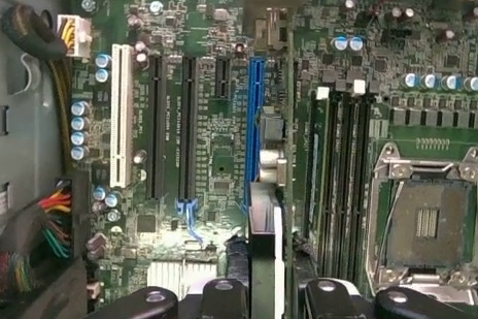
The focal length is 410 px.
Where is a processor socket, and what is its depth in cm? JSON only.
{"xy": [431, 222], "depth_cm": 26.3}
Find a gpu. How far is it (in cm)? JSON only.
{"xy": [266, 231], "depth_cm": 13.2}
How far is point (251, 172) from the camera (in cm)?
25.7
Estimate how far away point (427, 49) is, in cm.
25.5
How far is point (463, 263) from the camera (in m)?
0.266
